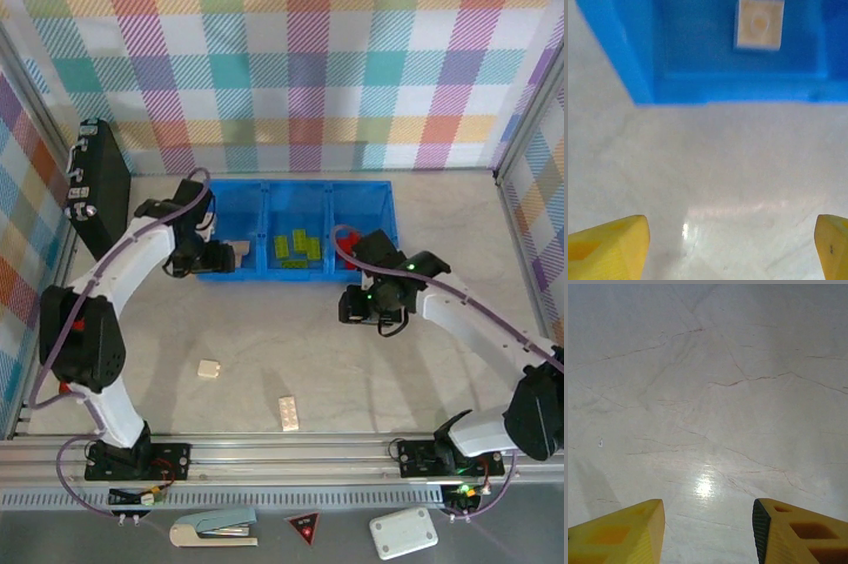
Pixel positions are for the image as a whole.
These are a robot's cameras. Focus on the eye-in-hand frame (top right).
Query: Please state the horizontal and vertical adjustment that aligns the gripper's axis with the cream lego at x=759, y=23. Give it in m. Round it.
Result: 0.02 meters to the right / 0.08 meters up.
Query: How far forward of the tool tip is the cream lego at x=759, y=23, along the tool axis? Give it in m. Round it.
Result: 0.11 meters.
